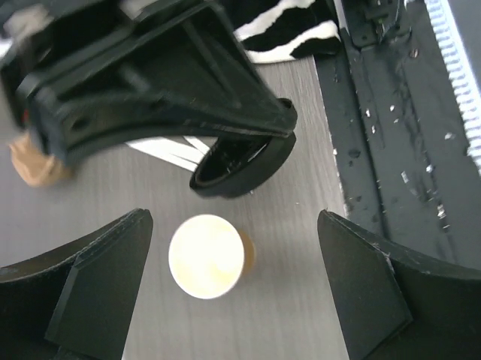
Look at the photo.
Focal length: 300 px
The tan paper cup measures 0.088 m across.
